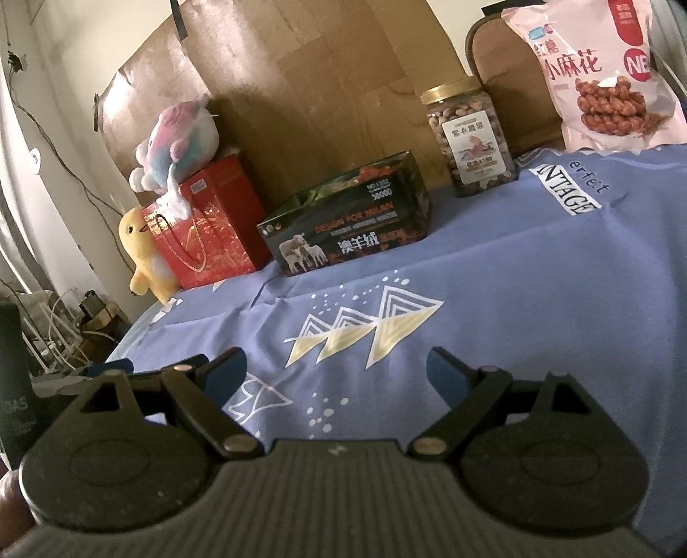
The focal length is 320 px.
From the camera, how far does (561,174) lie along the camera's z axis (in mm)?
291

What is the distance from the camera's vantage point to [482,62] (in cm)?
35.6

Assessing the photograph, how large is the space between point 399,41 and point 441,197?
0.820 ft

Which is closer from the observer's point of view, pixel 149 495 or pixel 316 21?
pixel 149 495

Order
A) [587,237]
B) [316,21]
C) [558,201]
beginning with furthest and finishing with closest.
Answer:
[316,21] > [558,201] > [587,237]

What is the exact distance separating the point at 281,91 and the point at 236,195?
19.3 centimetres

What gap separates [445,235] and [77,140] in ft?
3.045

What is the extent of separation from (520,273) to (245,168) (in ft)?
1.668

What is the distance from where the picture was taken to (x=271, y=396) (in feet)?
0.748

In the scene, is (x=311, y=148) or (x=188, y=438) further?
(x=311, y=148)

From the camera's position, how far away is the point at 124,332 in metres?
0.723

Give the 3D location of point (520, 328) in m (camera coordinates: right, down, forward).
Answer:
(0.114, 0.032, 0.174)

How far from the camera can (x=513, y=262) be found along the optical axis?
0.223 meters

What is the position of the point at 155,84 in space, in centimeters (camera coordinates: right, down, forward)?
(-37.1, -39.3, 49.0)

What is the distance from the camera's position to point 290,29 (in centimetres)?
39.3

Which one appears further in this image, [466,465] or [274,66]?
[274,66]

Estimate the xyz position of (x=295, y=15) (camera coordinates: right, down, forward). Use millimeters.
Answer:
(-64, -411, 375)

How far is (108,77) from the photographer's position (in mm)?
492

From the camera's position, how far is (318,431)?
0.610 ft

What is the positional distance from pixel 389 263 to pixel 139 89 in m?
0.638

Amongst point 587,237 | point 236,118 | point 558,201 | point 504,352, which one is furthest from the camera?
point 236,118

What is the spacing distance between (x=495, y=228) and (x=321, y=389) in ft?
0.716

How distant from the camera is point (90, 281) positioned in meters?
0.679
